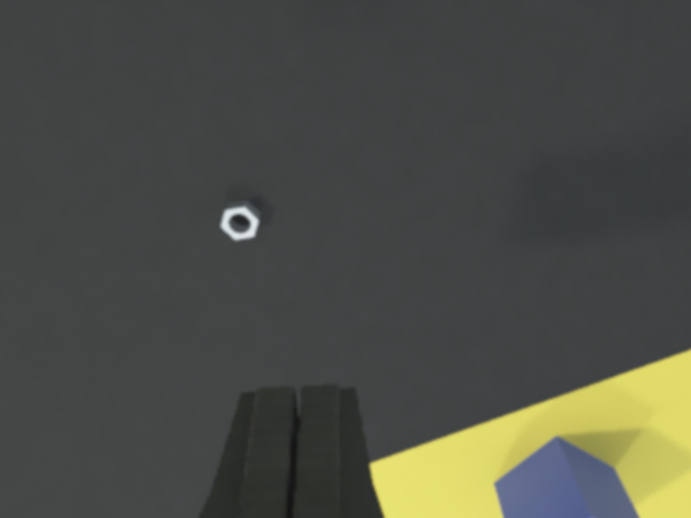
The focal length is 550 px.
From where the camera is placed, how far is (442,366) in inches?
7.76

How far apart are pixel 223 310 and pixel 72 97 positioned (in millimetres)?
76

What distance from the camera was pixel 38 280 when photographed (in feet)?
0.577

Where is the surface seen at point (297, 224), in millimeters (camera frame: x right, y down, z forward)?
(-14, -10, 167)

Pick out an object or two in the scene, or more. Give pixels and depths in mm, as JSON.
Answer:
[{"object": "nut", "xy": [237, 228], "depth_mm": 164}, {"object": "block", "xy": [569, 517], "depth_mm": 196}]

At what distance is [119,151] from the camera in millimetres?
154

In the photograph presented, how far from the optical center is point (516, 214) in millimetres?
166

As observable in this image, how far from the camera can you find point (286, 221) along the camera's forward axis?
0.166 metres

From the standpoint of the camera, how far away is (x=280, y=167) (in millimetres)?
157

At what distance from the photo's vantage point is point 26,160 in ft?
0.510

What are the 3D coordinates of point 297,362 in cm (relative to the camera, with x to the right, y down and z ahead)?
(-1.7, 3.7, 19.5)

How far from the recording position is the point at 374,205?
0.537 feet

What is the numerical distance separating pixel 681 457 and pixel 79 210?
25.2cm
